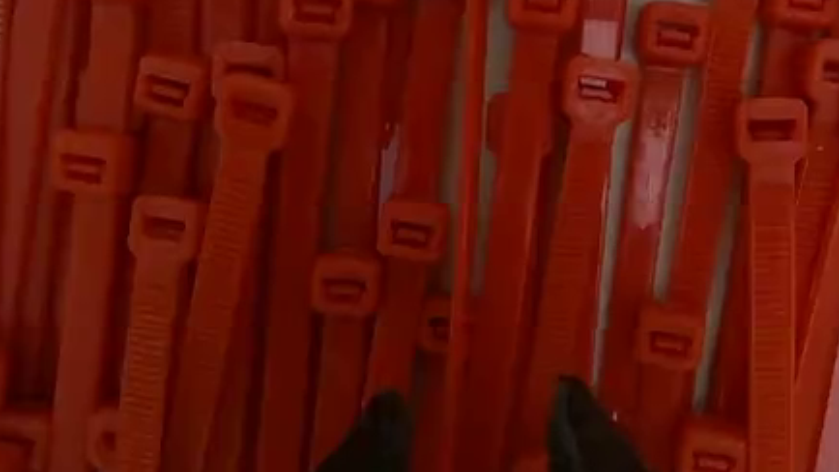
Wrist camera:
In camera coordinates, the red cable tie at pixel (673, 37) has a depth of 0.106 meters.
